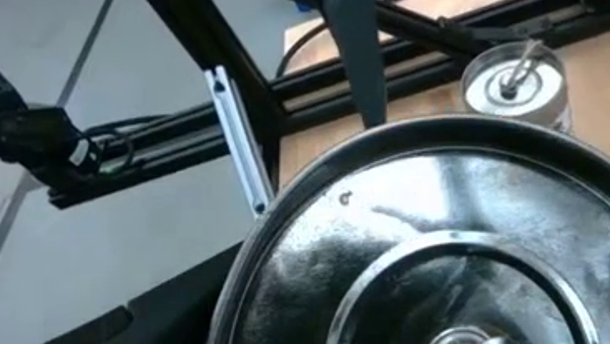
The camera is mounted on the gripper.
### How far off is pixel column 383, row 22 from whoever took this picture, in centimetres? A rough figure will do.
45 centimetres

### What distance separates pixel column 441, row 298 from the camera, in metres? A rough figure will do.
0.07 metres

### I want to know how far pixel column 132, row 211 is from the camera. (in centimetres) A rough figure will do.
187 centimetres

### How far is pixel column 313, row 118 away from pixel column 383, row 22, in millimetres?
137 millimetres

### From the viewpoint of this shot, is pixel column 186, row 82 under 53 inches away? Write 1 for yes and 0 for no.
0

